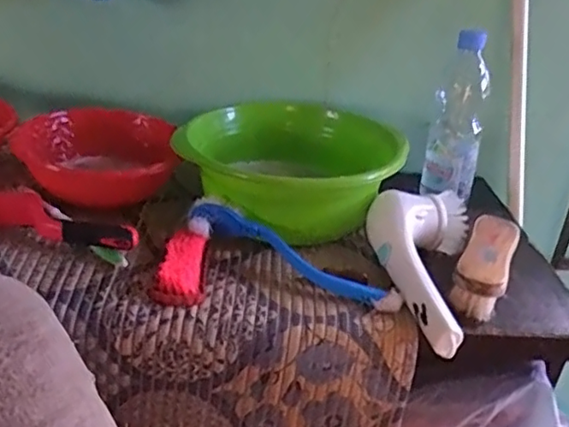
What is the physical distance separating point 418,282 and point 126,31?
1002mm

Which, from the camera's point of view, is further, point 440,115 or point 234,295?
point 440,115

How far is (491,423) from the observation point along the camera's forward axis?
0.673m

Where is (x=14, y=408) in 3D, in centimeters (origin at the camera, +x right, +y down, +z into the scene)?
(-19.2, 13.9, 42.7)

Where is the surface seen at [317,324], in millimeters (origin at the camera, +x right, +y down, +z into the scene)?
(32, 108, 591)

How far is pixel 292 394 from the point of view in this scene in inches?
23.71

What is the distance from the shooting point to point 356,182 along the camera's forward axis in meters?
0.666

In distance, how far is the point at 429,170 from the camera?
2.698ft

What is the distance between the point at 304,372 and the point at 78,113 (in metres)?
0.441

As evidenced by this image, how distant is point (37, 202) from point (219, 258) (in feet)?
0.673

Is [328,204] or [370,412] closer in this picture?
[370,412]

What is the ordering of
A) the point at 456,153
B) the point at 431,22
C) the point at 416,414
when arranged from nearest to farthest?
the point at 416,414
the point at 456,153
the point at 431,22

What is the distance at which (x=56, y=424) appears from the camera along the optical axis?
0.426m

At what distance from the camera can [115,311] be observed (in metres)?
0.582

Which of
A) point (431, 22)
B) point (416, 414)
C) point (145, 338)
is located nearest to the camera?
point (145, 338)

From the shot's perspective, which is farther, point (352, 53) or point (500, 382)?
point (352, 53)

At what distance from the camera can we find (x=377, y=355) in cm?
58.7

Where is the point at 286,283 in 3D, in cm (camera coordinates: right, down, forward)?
(0.2, 7.4, 64.3)

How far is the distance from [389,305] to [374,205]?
0.461 ft

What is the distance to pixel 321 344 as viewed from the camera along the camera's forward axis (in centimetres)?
58.4

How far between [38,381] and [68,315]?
150 mm

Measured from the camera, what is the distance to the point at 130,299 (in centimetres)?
59.5

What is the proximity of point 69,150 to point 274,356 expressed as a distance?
0.407 metres
